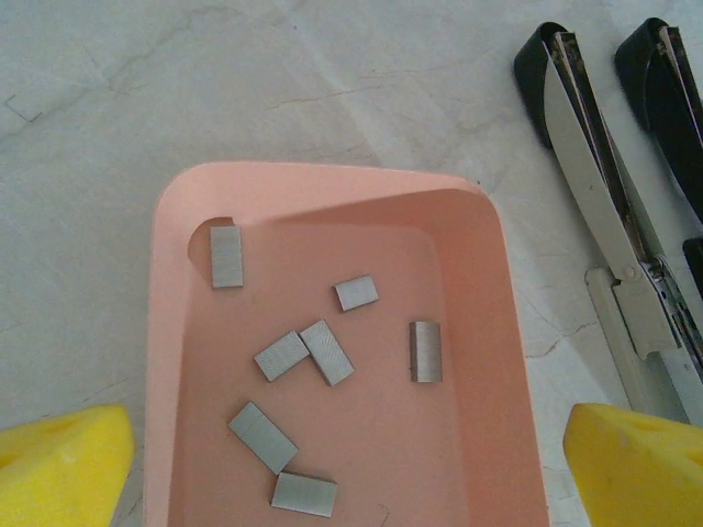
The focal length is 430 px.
Input: To aim straight at the salmon-pink tray at (331, 181), how far up or down in the gripper's own frame should the gripper travel? I need it in cm.
Output: The salmon-pink tray at (331, 181) is 2.8 centimeters up.
Input: To aim straight at the stapler at (599, 198), how far up or down in the gripper's own frame should the gripper travel? I need it in cm.
Output: The stapler at (599, 198) is 0.7 centimeters up.
Input: Would lining up on the stapler at (599, 198) mean heading right?
Output: Yep.
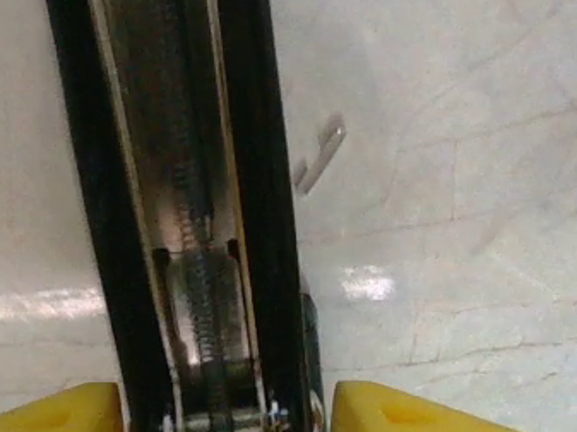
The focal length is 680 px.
Input: To aim straight at the stapler at (170, 95), how far up or down in the gripper's own frame should the gripper travel? I need it in cm.
Output: The stapler at (170, 95) is 4.6 centimeters up.
